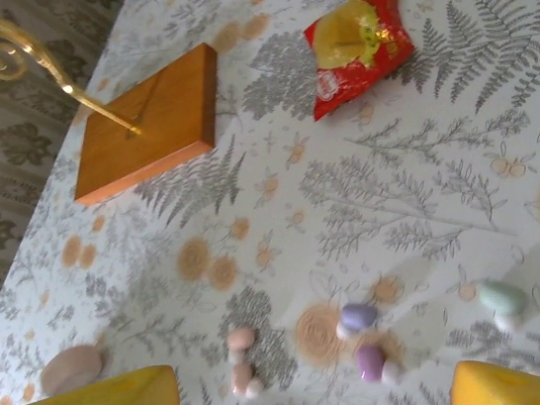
For a narrow frame that holds only half the photo, left or right, which half should go in so the block @ (149, 117) is included?
(A) right
(B) left
(B) left

To spot the earbuds @ (359, 317) near the beginning of an edge-to-edge sweep of the photo, should the sweep begin at the left or right edge?
(A) right
(B) left
(A) right

Excluding the object nearer the left edge of the view, which one remains, the block @ (149, 117) or the earbuds @ (359, 317)?
(A) the block
(B) the earbuds
(B) the earbuds

If the table cover @ (466, 196) were slid sideways to the farther side edge of the photo, which edge would it reach, right or left?
(A) right
(B) left
(B) left

Which statement about distance from the camera is false: the block @ (149, 117) is nearer or the snack packet @ (355, 43) is nearer?
(A) the block is nearer
(B) the snack packet is nearer
(A) the block is nearer

In pixel coordinates where y counts downward from the top row, which of the earbuds @ (359, 317) or the block @ (149, 117) has the smaller y value?
(A) the block
(B) the earbuds
(A) the block

